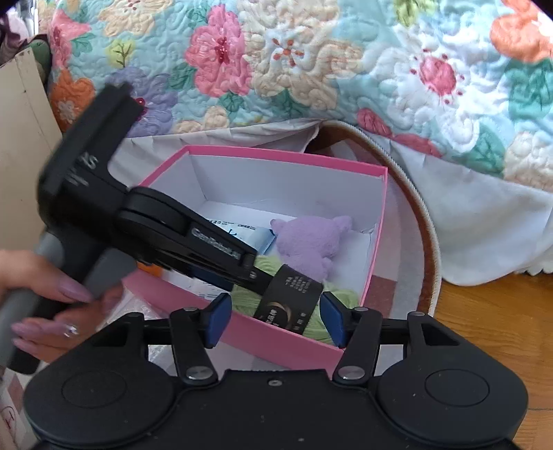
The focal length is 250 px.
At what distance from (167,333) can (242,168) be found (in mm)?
289

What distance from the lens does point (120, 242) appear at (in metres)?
0.12

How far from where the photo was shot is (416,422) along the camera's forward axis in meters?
0.04

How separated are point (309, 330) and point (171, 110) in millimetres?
396

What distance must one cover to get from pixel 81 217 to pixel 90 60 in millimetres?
393

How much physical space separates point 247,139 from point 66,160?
31.9 centimetres

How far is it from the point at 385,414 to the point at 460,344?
38 millimetres

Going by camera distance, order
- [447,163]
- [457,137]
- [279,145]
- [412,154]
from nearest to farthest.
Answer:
[457,137], [447,163], [412,154], [279,145]

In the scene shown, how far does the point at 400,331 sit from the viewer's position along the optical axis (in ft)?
0.26

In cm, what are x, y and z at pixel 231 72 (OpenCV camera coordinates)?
(-6.4, -24.3, 31.4)

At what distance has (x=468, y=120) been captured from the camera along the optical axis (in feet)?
0.56

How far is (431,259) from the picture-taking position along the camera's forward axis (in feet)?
0.85

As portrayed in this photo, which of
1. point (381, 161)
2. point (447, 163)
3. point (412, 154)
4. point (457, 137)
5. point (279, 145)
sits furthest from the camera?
point (279, 145)

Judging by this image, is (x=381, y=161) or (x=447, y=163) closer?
(x=447, y=163)

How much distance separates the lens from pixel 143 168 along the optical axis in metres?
0.42

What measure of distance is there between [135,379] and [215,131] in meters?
0.40

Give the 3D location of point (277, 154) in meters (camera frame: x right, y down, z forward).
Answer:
(0.003, -0.103, 0.300)

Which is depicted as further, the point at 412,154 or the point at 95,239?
the point at 412,154

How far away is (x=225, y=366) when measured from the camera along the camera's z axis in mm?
241

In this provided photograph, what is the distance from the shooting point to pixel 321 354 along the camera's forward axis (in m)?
0.15

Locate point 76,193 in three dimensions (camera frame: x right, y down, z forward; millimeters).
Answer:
(-93, -22, 93)

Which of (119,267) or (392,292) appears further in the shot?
(392,292)

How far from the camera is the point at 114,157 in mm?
405
